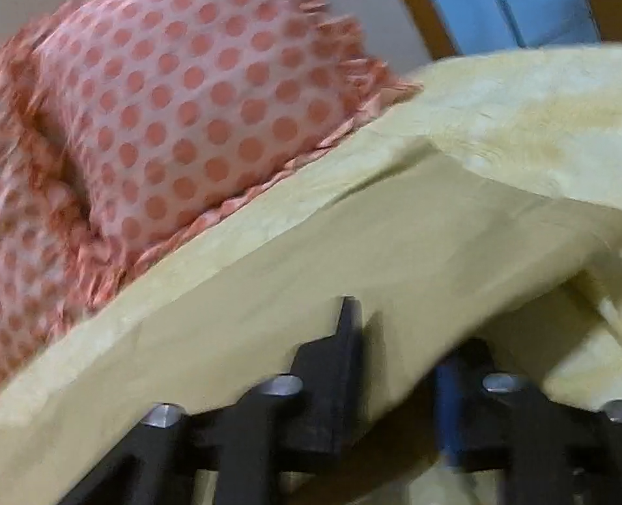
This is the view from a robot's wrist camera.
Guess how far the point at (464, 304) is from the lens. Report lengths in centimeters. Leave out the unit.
10.4
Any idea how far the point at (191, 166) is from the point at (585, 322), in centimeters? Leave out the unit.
44.1
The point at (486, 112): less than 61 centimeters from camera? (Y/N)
Y
